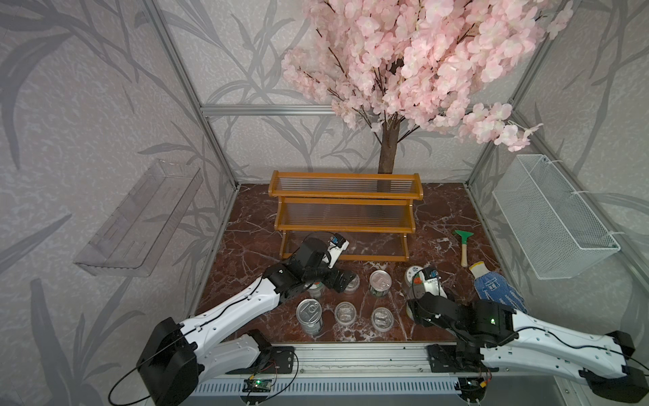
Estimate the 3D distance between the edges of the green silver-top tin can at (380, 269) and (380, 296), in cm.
8.7
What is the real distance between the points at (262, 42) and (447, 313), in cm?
93.8
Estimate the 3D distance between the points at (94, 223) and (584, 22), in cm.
137.2
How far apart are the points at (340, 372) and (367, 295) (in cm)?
24.4
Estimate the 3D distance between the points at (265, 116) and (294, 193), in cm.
41.4
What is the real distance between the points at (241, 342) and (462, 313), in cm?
52.4
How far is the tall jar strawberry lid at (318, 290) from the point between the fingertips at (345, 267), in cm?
12.5
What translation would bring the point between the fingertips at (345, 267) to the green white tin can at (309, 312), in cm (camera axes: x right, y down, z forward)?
-10.6, 11.8, -5.5
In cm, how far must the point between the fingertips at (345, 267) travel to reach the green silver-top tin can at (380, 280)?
15.1
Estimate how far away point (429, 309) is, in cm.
53.9
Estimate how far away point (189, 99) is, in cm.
90.3
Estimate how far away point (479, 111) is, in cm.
50.7
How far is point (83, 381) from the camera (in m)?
0.551
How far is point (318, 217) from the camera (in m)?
1.102
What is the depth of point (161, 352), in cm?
39.2
